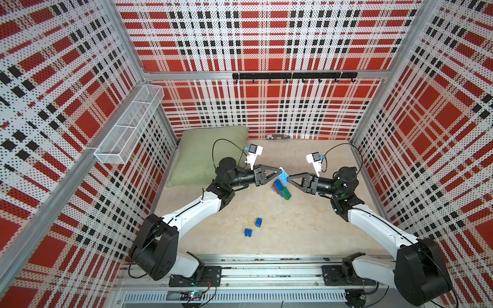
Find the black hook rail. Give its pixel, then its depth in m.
(236, 76), 0.896 m
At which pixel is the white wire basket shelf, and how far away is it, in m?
(118, 144), 0.706 m
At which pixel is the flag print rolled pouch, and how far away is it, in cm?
(271, 136), 123.0 cm
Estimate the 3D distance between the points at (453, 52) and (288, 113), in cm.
69.6
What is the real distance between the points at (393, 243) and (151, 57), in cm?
113.4
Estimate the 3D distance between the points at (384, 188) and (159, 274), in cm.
106.6
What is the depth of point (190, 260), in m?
0.608
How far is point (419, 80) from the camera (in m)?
0.776
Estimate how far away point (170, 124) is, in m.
1.161
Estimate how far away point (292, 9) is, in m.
0.731
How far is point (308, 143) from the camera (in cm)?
124.0
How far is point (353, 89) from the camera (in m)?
1.004
